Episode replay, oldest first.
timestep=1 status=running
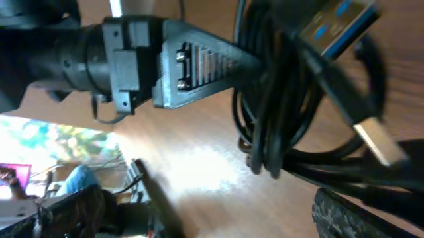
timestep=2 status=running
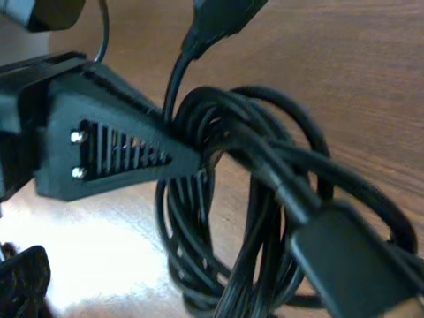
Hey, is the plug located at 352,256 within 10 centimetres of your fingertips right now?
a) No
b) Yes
b) Yes
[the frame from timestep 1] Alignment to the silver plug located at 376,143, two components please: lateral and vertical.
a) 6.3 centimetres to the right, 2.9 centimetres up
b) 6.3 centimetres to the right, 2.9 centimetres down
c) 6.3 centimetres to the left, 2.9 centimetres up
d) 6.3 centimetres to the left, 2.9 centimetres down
a) 6.3 centimetres to the right, 2.9 centimetres up
